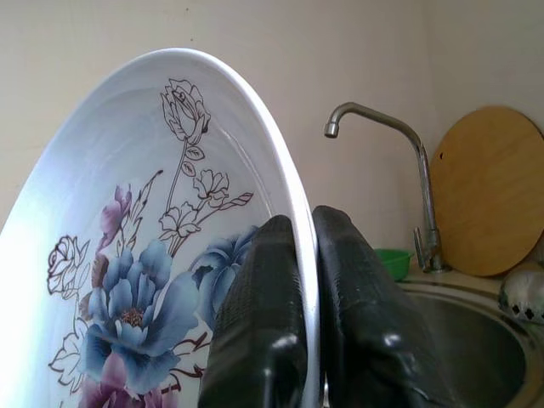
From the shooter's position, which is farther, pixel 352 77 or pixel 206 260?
pixel 352 77

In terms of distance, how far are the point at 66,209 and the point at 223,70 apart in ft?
0.453

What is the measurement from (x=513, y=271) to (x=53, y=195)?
0.548m

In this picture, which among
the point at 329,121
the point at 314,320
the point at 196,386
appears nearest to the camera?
the point at 314,320

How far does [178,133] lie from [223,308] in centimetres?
11.1

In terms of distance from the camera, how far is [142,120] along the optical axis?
0.168 m

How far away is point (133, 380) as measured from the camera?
14.1 cm

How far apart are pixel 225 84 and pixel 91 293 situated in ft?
0.428

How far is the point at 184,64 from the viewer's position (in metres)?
0.134

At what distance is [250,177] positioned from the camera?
126 millimetres

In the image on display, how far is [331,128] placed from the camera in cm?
59.2

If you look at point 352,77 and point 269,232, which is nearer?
point 269,232

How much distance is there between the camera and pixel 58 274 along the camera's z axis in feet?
0.628

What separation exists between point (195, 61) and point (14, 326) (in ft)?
0.557

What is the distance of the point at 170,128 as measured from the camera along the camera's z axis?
0.526 feet

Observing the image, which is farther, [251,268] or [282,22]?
[282,22]

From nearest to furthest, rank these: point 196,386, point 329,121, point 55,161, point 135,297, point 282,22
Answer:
point 196,386, point 135,297, point 55,161, point 329,121, point 282,22

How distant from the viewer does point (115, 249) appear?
0.175m

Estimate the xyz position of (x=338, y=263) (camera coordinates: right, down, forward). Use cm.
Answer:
(1.3, 1.2, 6.6)

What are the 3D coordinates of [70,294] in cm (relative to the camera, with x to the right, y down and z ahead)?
(-10.9, 5.1, 18.4)

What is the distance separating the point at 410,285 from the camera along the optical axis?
24.59 inches

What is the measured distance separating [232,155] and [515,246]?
1.868ft

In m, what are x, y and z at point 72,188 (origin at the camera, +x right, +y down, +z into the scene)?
(-0.113, -0.006, 0.194)
